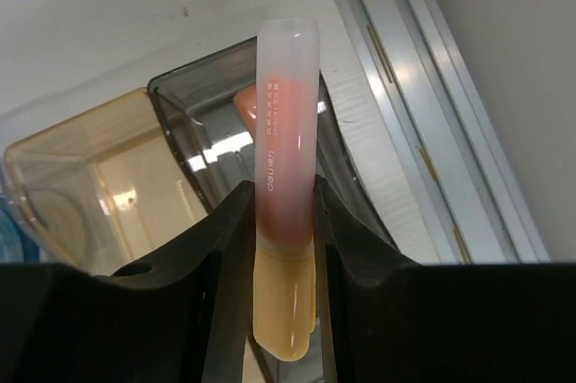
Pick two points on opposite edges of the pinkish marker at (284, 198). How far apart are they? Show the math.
Actual span ≈ 11.9 cm
Edges: (282, 359), (288, 19)
Span in pixels = √((288 − 282)² + (359 − 19)²) = 340 px
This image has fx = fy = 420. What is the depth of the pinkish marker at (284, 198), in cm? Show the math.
Depth = focal length × actual span ÷ span in pixels = 420 × 11.9 ÷ 340 = 14.7 cm
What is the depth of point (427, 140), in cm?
28.3
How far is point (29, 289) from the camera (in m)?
0.033
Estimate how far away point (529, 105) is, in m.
0.267
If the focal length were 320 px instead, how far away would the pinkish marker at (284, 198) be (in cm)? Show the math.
Depth = focal length × actual span ÷ span in pixels = 320 × 11.9 ÷ 340 = 11.2 cm
